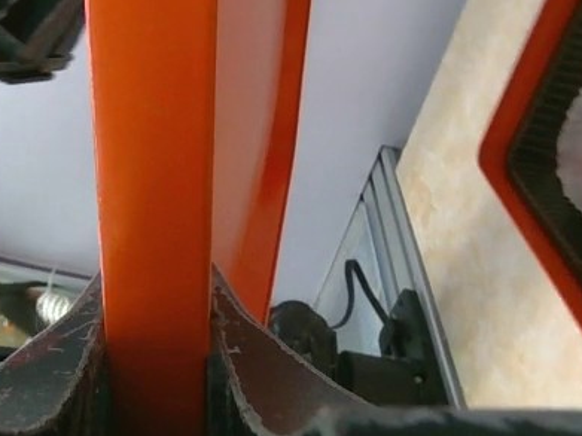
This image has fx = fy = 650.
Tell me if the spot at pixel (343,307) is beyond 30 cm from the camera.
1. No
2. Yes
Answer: 2.
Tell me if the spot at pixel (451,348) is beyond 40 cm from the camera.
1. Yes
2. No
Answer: 1.
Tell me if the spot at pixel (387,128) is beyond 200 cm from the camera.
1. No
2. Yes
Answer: 1.
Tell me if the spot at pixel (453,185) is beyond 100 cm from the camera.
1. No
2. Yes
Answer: 1.
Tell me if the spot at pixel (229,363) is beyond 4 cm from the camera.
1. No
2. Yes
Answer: 2.
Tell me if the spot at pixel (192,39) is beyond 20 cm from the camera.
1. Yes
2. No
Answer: 2.
